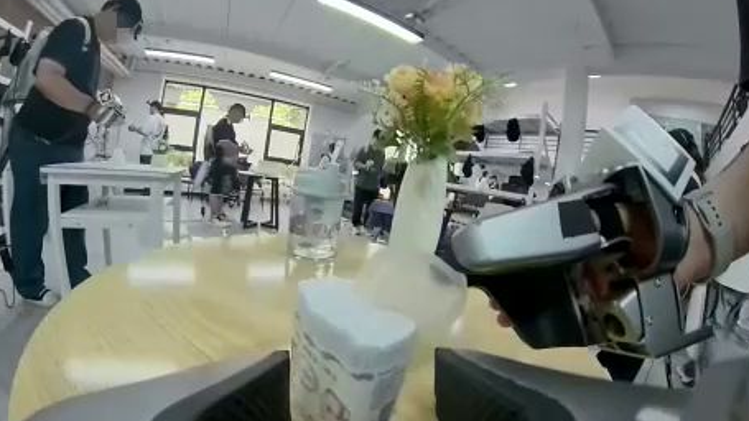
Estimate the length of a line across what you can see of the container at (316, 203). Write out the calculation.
Real span: about 8.2 cm
Opposite edges: (291, 210), (340, 216)
Apparent span = sqrt((340 - 291)^2 + (216 - 210)^2) = 49 px
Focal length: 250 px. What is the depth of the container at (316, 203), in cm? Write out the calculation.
Depth = focal length * real span / apparent span = 250 * 8.2 / 49 = 41.8 cm
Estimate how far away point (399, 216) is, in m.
0.344
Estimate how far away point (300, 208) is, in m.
0.395
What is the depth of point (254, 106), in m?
4.619
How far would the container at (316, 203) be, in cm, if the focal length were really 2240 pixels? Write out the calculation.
Depth = focal length * real span / apparent span = 2240 * 8.2 / 49 = 374.9 cm
